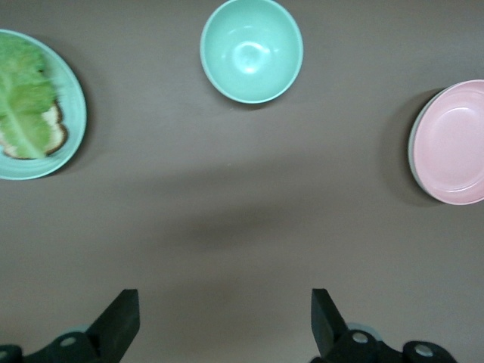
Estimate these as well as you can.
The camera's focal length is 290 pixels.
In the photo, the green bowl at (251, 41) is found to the right of the gripper.
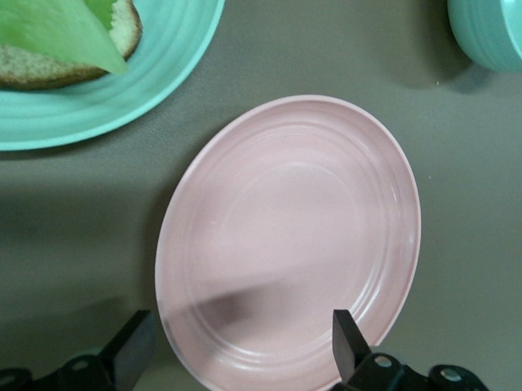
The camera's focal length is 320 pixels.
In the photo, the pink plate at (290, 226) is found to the right of the gripper.
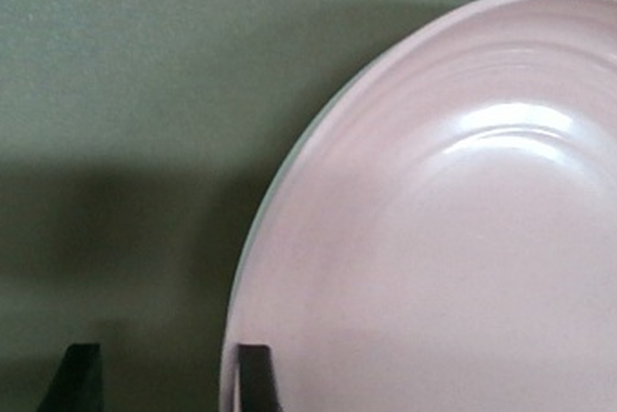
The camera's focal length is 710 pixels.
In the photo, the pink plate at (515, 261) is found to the right of the gripper.
